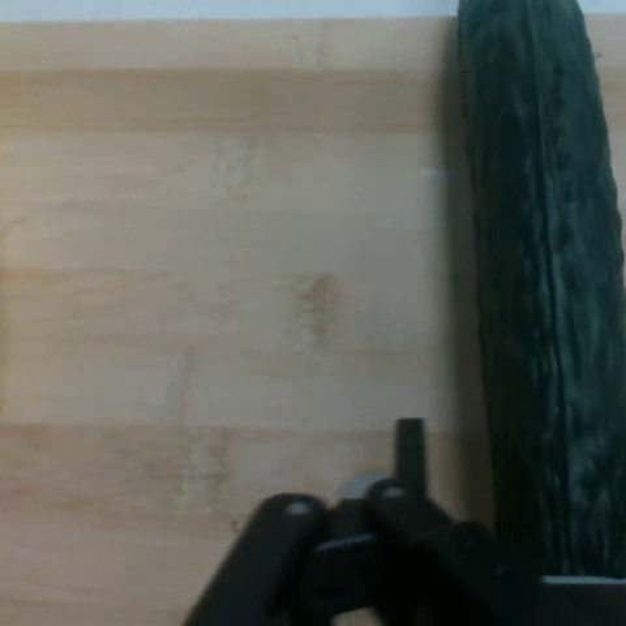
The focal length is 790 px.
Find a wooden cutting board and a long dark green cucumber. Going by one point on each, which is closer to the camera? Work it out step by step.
Wooden cutting board: pixel (236, 261), depth ≈ 23.7 cm
Long dark green cucumber: pixel (549, 248), depth ≈ 18.5 cm
Depths: 18.5 < 23.7
Closer to the camera: long dark green cucumber
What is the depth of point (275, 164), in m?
0.24
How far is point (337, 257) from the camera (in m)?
0.24
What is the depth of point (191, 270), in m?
0.24
